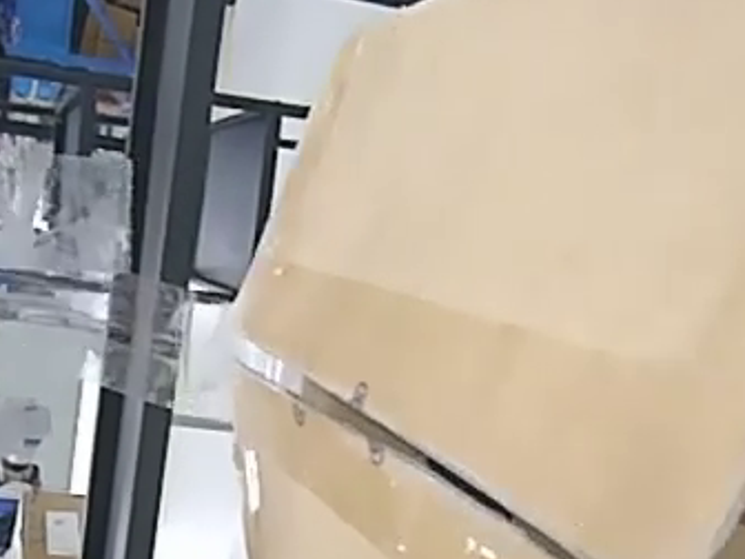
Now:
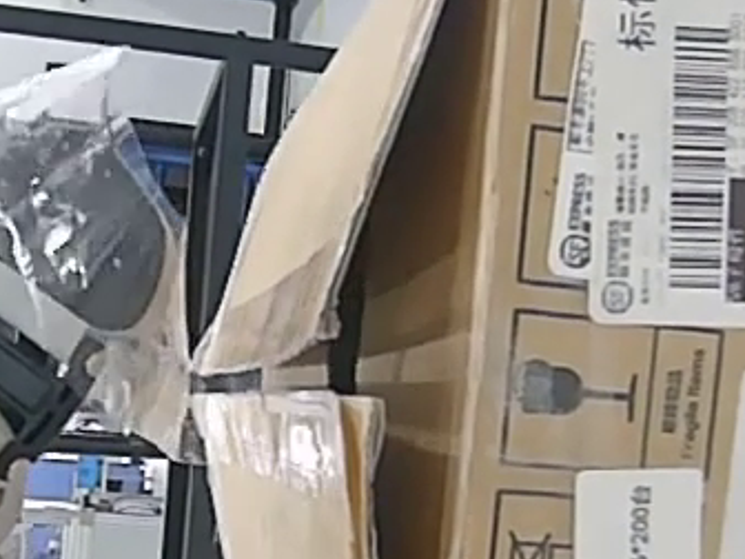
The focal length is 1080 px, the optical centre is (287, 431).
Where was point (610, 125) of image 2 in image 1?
out of view
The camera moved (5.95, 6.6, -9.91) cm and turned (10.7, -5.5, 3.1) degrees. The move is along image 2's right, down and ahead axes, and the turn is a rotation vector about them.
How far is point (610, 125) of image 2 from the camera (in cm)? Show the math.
In image 1: out of view, so can't triangulate
Depth ≈ 22.5 cm
